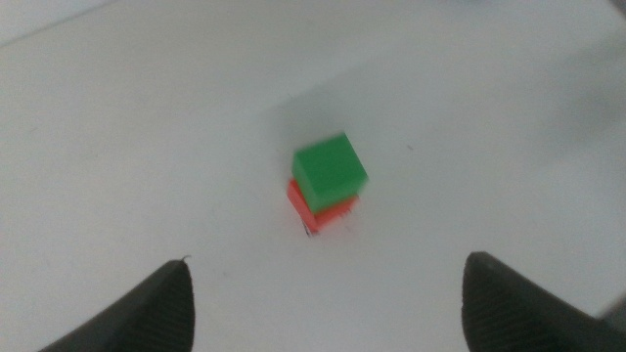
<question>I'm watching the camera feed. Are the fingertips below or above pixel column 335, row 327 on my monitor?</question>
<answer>above</answer>
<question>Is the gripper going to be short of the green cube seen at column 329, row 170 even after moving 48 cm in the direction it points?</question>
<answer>nope</answer>
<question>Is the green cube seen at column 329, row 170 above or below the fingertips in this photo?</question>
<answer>above</answer>
